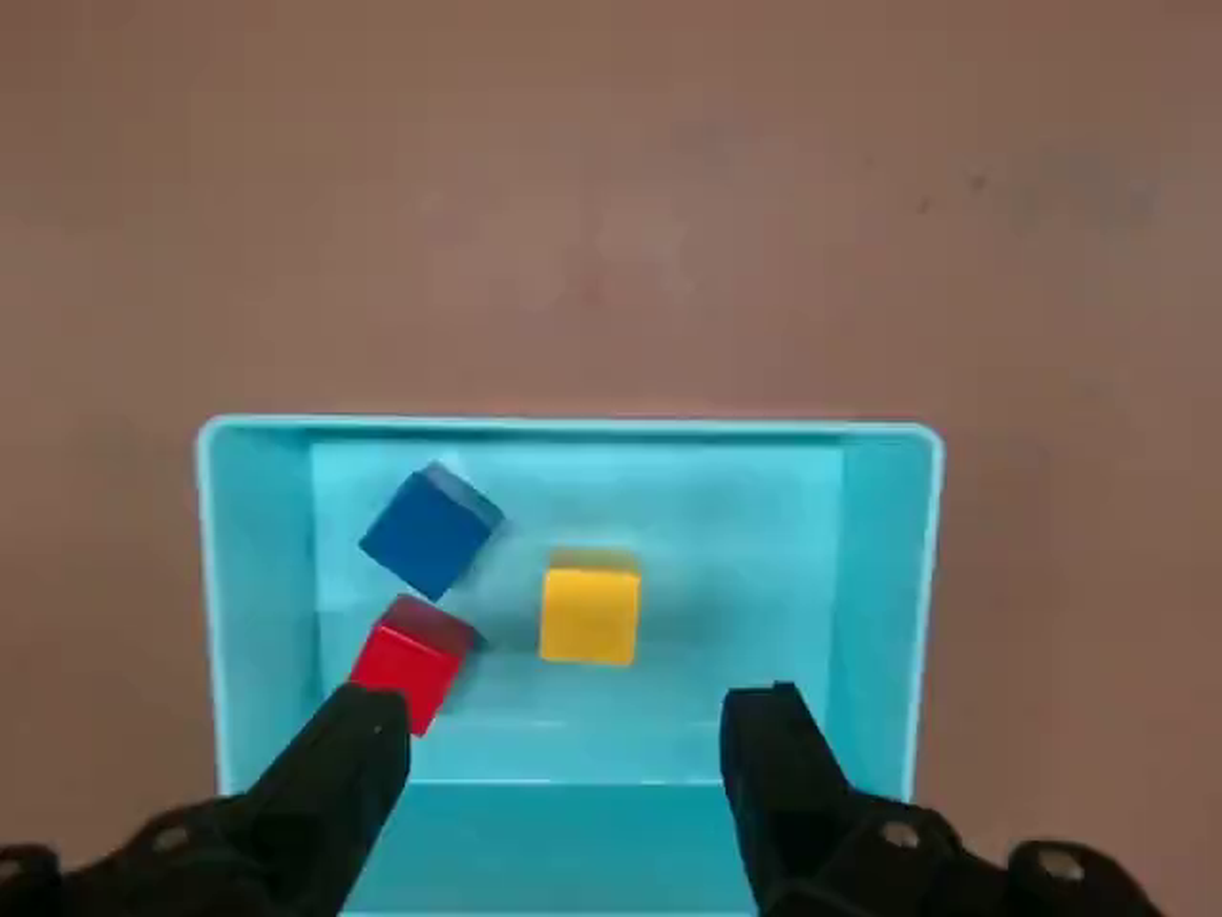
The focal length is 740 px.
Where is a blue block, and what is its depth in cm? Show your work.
Position in the image: (440, 520)
Opposite edges: (399, 575), (465, 484)
Size in the image = √((465 − 399)² + (575 − 484)²) = 112 px
Real size ≈ 5.8 cm
Distance from the camera = focal length × real size ÷ size in the image = 740 × 5.8 ÷ 112 = 38.3 cm
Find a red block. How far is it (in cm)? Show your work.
Position in the image: (417, 644)
Opposite edges: (367, 639), (449, 683)
Size in the image = √((449 − 367)² + (683 − 639)²) = 93 px
Real size ≈ 4.7 cm
Distance from the camera = focal length × real size ÷ size in the image = 740 × 4.7 ÷ 93 = 37.4 cm
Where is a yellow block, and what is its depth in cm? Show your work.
Position in the image: (592, 587)
Opposite edges: (543, 604), (639, 608)
Size in the image = √((639 − 543)² + (608 − 604)²) = 96 px
Real size ≈ 4.9 cm
Distance from the camera = focal length × real size ÷ size in the image = 740 × 4.9 ÷ 96 = 37.8 cm
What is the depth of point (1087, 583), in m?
0.44
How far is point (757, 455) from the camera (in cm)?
41.6
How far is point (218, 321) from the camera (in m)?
0.40
